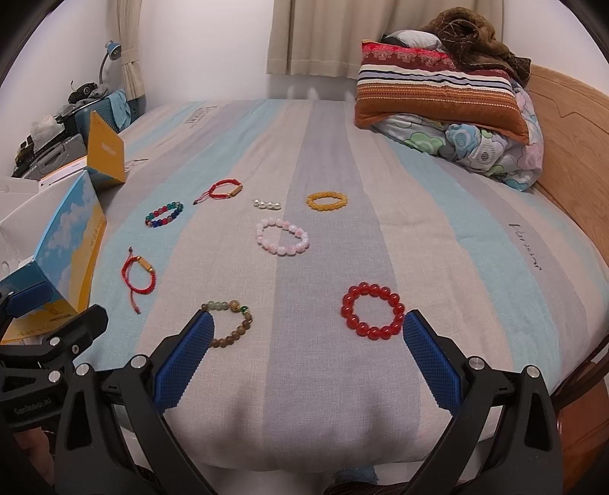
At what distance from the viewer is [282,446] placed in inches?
5.66

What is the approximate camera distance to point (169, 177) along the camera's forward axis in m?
0.455

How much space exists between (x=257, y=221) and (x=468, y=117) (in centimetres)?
74.9

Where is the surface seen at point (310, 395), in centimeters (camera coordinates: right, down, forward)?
(0.0, 13.1, 18.0)

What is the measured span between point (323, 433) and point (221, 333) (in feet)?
0.452

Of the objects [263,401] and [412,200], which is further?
[412,200]

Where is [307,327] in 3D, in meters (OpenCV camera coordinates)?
(-0.003, 0.081, 0.230)

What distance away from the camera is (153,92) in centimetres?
95.2

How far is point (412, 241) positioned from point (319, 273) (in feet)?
0.526

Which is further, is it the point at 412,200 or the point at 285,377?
the point at 412,200

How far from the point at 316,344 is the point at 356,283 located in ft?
0.303

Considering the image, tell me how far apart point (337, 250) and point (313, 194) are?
0.484ft

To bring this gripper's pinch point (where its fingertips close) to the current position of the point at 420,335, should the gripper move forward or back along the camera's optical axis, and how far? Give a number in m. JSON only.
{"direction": "back", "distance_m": 0.037}

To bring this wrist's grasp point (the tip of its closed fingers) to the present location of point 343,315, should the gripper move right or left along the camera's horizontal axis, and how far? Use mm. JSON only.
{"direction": "right", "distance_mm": 34}

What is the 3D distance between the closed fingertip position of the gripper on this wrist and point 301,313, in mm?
117

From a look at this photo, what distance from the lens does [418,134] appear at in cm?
71.6

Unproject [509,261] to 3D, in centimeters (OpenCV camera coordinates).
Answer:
(35.7, 2.3, 31.0)

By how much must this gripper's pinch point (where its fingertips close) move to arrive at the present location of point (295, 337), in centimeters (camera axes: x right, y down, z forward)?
(-1.7, 5.1, 9.2)

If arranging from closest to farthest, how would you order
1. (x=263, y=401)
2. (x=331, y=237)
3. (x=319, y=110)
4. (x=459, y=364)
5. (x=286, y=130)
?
(x=459, y=364)
(x=263, y=401)
(x=331, y=237)
(x=286, y=130)
(x=319, y=110)

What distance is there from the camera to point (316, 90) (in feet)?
3.479

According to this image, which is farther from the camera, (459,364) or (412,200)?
(412,200)

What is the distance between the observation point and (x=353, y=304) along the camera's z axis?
25.1cm

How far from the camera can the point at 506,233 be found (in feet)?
1.209

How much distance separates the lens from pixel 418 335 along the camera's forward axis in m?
0.095

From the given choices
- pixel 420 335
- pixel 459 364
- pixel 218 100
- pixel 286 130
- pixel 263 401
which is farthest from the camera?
pixel 218 100

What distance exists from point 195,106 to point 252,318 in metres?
1.252

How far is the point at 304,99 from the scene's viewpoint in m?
1.093
